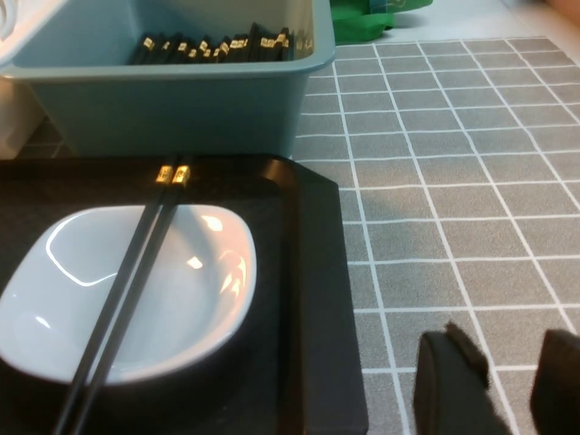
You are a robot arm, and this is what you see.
Determine whether pixel (135, 199) or pixel (338, 147) is closer to the camera.
[A] pixel (338, 147)
[B] pixel (135, 199)
B
Work out how far pixel (113, 157) is from the camera's viewpoint.
[A] 6 cm
[B] 22 cm
[C] 12 cm
[D] 42 cm
D
Tell me the distance from the camera to pixel (126, 22).
[A] 95 cm
[B] 23 cm
[C] 37 cm
[D] 60 cm
D
If I'm looking through this camera, how far away is pixel (139, 362)?
[A] 6 cm
[B] 13 cm
[C] 3 cm
[D] 28 cm
D
Estimate the camera's range to pixel (103, 177).
[A] 11 cm
[B] 42 cm
[C] 21 cm
[D] 81 cm
B
depth of pixel (454, 212)
[A] 8 cm
[B] 38 cm
[C] 4 cm
[D] 18 cm
B
Give me the direct distance from pixel (126, 22) to pixel (135, 199).
[A] 46 cm
[B] 74 cm
[C] 29 cm
[D] 118 cm
C
